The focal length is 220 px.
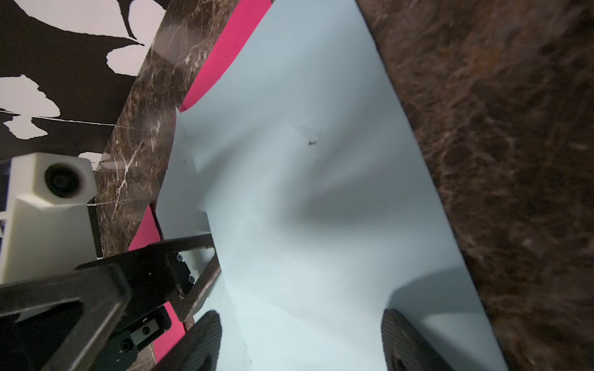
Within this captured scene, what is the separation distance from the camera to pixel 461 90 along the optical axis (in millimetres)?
76

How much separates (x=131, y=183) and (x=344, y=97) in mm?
377

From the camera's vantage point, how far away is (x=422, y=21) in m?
0.083

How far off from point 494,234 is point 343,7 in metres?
0.105

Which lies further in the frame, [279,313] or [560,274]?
[279,313]

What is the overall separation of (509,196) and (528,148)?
14 mm

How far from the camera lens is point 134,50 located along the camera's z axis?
0.304 meters

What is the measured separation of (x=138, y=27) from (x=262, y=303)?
0.330 metres

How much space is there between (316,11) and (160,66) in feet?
0.699

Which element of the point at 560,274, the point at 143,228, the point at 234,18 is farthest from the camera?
the point at 143,228

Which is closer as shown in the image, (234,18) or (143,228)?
(234,18)

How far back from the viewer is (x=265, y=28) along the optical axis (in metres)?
0.135

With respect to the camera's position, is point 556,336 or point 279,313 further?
point 279,313

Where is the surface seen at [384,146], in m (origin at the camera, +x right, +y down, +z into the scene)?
(0.036, -0.015, 0.092)

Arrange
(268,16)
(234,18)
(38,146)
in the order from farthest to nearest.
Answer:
1. (38,146)
2. (234,18)
3. (268,16)

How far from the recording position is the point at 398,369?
7.8 cm

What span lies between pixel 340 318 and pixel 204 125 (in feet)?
0.549

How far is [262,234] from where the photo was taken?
142 mm

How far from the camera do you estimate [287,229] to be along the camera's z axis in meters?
0.129

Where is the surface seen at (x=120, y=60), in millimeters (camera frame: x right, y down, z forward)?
(-244, -161, 314)

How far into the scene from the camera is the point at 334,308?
111 millimetres

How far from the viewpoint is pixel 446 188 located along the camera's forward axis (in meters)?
0.080

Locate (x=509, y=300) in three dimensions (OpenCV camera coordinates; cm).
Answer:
(6.8, 3.4, 6.9)
